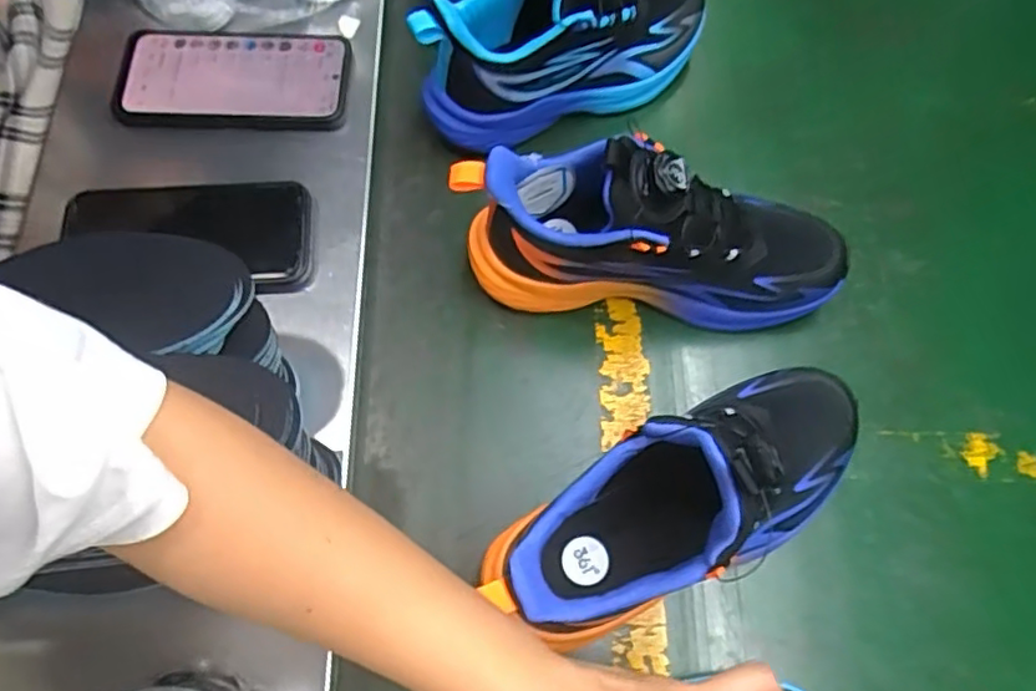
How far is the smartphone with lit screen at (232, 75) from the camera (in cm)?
52.4
